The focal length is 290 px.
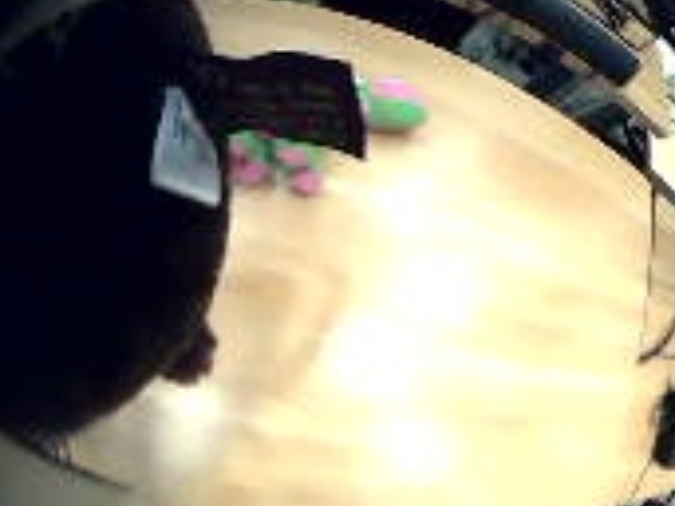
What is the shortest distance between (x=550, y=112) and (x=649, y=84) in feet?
0.940

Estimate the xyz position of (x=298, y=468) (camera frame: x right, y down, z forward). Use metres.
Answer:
(-0.065, 0.239, 0.304)

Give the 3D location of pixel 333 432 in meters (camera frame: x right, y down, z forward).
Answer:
(-0.017, 0.198, 0.310)

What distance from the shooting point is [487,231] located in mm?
345

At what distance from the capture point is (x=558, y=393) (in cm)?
30.7

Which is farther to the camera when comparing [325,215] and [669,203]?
[669,203]

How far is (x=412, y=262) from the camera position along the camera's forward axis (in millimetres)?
339

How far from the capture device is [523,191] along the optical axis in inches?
13.95

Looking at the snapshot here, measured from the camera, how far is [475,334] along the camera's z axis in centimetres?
32.5

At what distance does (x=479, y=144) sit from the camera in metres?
0.365

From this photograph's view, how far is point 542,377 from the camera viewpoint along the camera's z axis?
31.2 centimetres

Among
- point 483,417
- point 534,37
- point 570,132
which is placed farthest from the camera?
point 570,132

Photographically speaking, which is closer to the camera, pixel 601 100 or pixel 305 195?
pixel 305 195

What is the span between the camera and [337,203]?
351 mm

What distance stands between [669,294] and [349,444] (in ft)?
2.375

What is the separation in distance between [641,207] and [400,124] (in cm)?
48.3

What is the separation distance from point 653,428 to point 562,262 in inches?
20.11

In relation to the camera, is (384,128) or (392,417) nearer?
(392,417)

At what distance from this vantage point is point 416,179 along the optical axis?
1.167 feet

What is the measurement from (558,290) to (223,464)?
49.5 centimetres

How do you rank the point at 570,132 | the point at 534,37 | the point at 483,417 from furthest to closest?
the point at 570,132
the point at 534,37
the point at 483,417

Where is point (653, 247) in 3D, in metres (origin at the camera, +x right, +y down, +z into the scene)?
(0.648, -0.036, 0.385)

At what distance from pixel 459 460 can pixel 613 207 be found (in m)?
0.483
